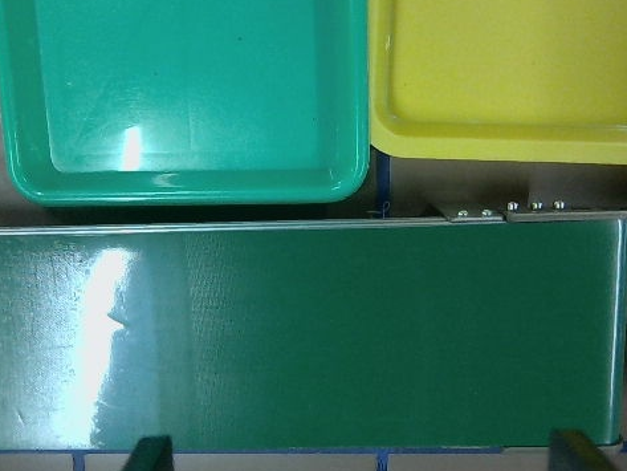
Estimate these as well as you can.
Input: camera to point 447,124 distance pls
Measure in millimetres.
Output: 431 millimetres
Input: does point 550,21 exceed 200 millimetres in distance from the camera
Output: yes
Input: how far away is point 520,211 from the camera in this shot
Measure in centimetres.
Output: 38.1 centimetres
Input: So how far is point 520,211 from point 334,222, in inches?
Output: 4.5 inches
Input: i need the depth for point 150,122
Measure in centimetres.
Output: 43.8 centimetres
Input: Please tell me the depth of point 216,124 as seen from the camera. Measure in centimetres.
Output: 43.6 centimetres
